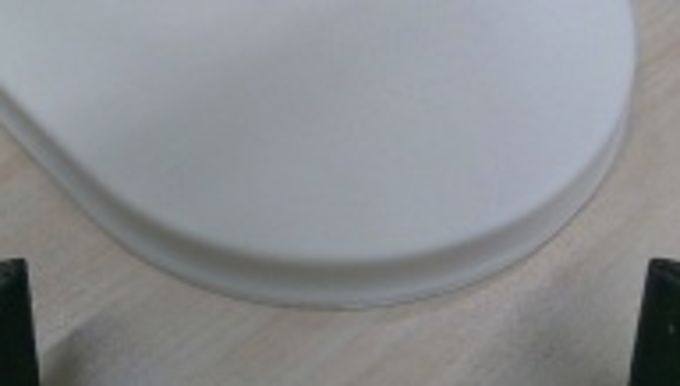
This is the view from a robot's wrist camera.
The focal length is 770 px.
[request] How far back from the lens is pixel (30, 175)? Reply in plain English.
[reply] From where the picture was taken, pixel (30, 175) is about 12.5cm away.
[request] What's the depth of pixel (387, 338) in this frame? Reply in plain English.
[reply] Pixel (387, 338) is at a depth of 11.1cm.
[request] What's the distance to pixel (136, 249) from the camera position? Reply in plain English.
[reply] Relative to the camera, pixel (136, 249) sits at a depth of 11.7cm.
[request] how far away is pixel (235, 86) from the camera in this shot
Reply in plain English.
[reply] The distance between the camera and pixel (235, 86) comes out to 12.8cm.
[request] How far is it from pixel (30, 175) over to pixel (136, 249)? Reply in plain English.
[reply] As the crow flies, pixel (30, 175) to pixel (136, 249) is 2.5cm.
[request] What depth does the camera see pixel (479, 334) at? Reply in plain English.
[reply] Seen from the camera, pixel (479, 334) lies at a depth of 11.2cm.
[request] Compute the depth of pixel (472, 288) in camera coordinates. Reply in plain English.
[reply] The distance from the camera to pixel (472, 288) is 11.6cm.
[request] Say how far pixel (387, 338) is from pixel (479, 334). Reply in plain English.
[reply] The straight-line distance between pixel (387, 338) and pixel (479, 334) is 1.3cm.
